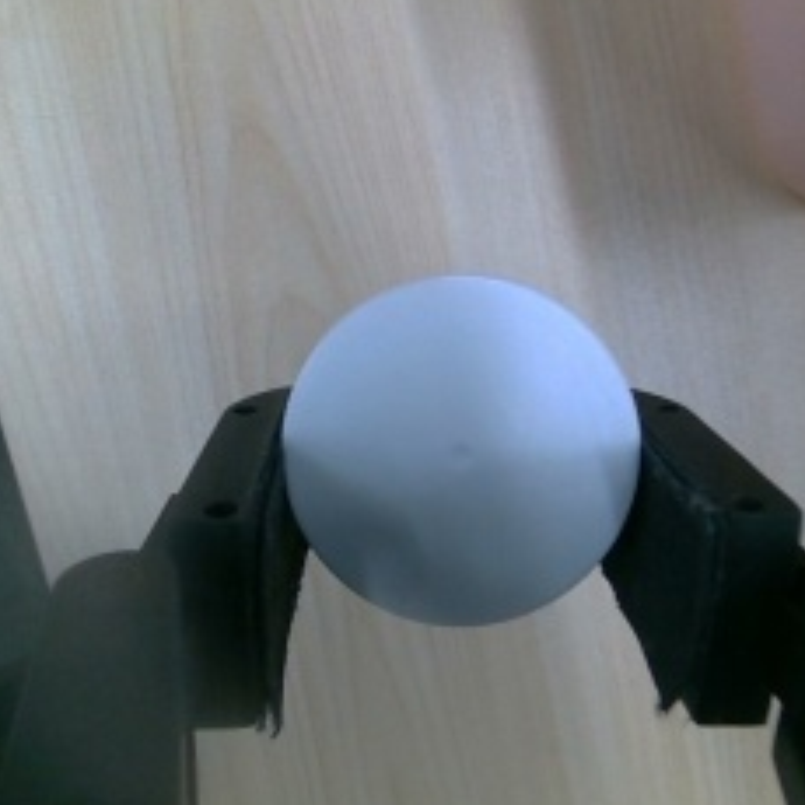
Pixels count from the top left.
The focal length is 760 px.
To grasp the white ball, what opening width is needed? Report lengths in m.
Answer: The white ball has a width of 0.039 metres.
